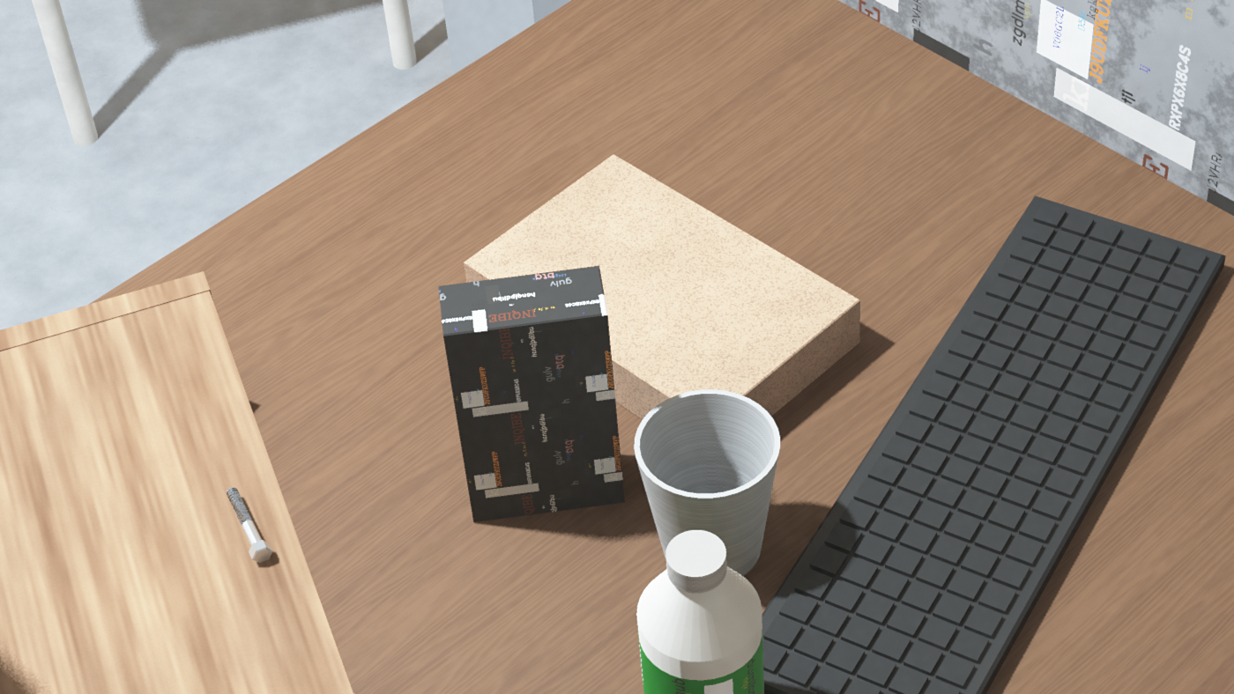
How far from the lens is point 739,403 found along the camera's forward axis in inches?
52.02

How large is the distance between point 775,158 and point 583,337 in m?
0.358

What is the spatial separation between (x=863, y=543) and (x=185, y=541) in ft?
1.608

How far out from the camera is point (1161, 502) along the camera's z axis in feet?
4.478

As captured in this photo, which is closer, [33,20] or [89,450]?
[89,450]

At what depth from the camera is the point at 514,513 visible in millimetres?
1384

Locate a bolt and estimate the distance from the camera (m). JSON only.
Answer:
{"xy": [257, 544], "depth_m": 0.949}

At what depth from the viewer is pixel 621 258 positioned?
1481mm

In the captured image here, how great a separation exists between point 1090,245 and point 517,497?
0.410 meters

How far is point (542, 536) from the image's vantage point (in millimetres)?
1375

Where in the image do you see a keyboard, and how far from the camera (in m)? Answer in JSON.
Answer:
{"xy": [987, 462], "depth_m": 1.372}

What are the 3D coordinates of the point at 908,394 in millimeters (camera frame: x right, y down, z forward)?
(177, 29, 1418)

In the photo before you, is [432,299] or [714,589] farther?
[432,299]

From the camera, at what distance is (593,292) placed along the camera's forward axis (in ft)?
4.227

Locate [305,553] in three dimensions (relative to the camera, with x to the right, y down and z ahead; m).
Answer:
(-0.183, 0.122, 1.377)

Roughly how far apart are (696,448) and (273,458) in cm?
27.0

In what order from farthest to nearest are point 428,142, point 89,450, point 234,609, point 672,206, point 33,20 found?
1. point 33,20
2. point 428,142
3. point 672,206
4. point 89,450
5. point 234,609

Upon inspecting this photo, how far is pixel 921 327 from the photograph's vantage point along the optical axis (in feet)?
4.845

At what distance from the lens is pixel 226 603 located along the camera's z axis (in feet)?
3.080
